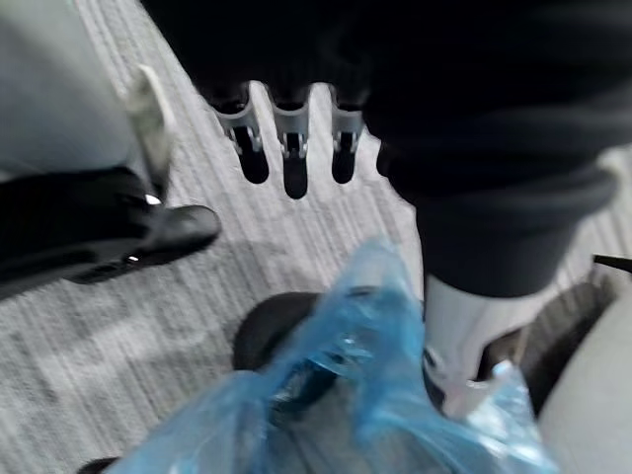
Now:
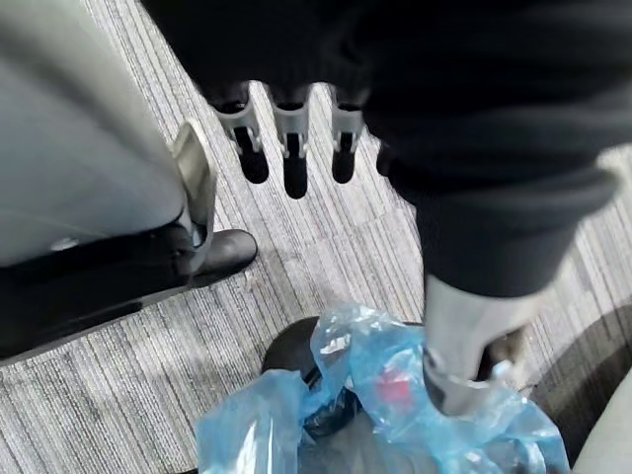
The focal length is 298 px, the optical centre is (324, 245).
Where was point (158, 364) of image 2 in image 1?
[116, 344]
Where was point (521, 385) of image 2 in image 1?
hidden
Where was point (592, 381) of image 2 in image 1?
[550, 355]
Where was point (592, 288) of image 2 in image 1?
hidden
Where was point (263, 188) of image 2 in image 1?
[226, 162]
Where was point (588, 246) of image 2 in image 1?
hidden
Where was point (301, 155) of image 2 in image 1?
on the gripper
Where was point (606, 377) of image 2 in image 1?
[564, 349]
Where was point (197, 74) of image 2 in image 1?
on the gripper
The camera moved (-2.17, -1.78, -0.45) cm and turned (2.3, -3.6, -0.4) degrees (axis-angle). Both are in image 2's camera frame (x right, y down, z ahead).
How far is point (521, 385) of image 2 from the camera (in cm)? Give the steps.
In image 1: hidden, so can't triangulate
Estimated depth ≈ 54.2 cm
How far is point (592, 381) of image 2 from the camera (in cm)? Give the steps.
In image 1: (550, 355)
Lens distortion: small
Without the rotation = (550, 355) rotated by (-2.3, 3.6, 0.4) degrees = (584, 377)
Disparity in x = 584 - 592 = -8 px, too small to triangulate
Estimated depth ≈ 59.9 cm
